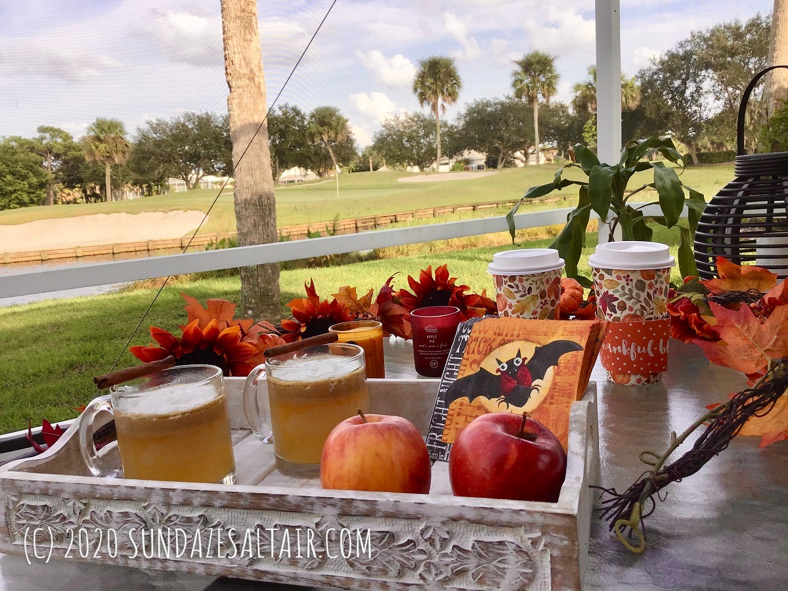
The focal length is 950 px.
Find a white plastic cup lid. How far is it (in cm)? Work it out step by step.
Location: (632, 255)
Opposite edges: (588, 259), (674, 257)
Apparent span = sqrt((674 - 588)^2 + (259 - 257)^2) = 86 px
Actual span ≈ 8.6 cm
Distance from the camera = focal length * actual span / apparent span = 950 * 8.6 / 86 = 95.0 cm
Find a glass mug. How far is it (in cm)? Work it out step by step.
Location: (166, 428)
Opposite edges: (79, 431), (229, 425)
Apparent span = sqrt((229 - 79)^2 + (431 - 425)^2) = 150 px
Actual span ≈ 11.9 cm
Distance from the camera = focal length * actual span / apparent span = 950 * 11.9 / 150 = 75.4 cm
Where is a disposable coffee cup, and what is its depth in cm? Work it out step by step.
Location: (633, 294)
Opposite edges: (628, 240), (641, 382)
Apparent span = sqrt((641 - 628)^2 + (382 - 240)^2) = 143 px
Actual span ≈ 14.5 cm
Distance from the camera = focal length * actual span / apparent span = 950 * 14.5 / 143 = 96.3 cm
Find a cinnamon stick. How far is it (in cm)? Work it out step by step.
Location: (132, 373)
Opposite edges: (95, 383), (174, 360)
Apparent span = sqrt((174 - 95)^2 + (383 - 360)^2) = 82 px
Actual span ≈ 6.6 cm
Distance from the camera = focal length * actual span / apparent span = 950 * 6.6 / 82 = 76.5 cm
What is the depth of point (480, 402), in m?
0.783
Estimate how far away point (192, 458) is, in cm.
75.5
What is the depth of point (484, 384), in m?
0.788
